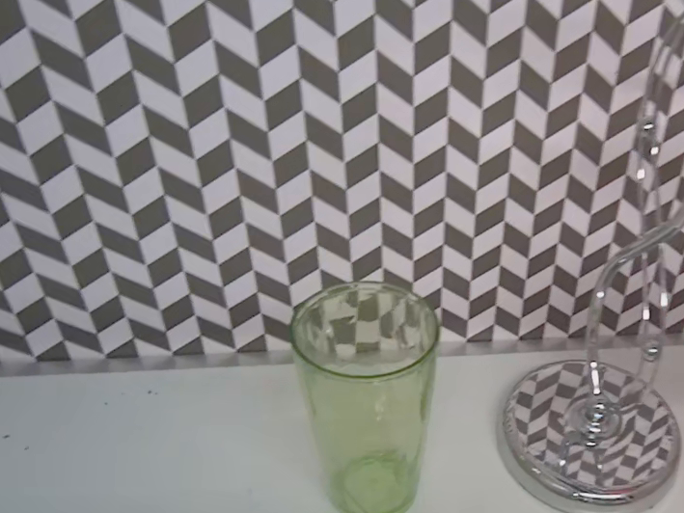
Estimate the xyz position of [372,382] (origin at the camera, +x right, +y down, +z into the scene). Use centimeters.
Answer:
(2.0, 6.9, 37.1)

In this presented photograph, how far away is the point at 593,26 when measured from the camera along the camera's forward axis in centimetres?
44.7

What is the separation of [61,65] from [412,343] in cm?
27.4

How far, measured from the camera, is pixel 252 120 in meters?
0.50

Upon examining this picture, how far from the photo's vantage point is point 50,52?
1.582 ft

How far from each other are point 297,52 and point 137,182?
0.488ft

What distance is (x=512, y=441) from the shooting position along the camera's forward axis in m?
0.47

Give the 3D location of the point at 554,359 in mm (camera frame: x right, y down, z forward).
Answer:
(196, 88, 562)

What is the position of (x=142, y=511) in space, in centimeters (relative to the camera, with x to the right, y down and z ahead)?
(-13.0, 16.6, 46.8)

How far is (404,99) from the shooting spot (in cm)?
48.2

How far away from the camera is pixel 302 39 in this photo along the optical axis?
1.527 ft

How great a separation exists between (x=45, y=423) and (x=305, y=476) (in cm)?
19.9

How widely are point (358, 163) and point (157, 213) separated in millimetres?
152

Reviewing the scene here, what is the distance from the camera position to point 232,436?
0.52m

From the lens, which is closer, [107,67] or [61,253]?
[107,67]

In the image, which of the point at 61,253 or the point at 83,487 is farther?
the point at 61,253

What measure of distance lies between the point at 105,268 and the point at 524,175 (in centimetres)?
33.3

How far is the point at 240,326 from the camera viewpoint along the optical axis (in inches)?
23.24

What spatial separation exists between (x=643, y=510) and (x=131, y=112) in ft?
1.45

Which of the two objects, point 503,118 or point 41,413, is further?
point 41,413

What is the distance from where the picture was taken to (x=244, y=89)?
0.48m
